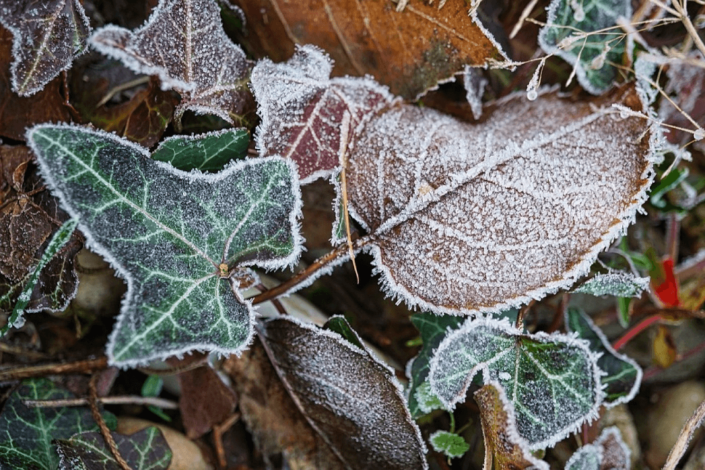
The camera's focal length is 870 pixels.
Please tell me the depth of the green ivy leaf at 173,237 as seen from the camera.
0.157 metres
How far from the camera would you say point 170,307 is?
0.152 metres
How far is point 272,87 from where the picture was taken?
0.169 metres
how far away is point 620,179 from the camera in this shot
0.166 metres
how far point 170,307 from the green ivy leaf at 173,237
0.013 metres
From the viewpoint of this shot, is point 589,191 under 0.08 metres away? Yes or no?
no
Judging from the image, how far is point 272,87 from point 589,191?
0.064 metres
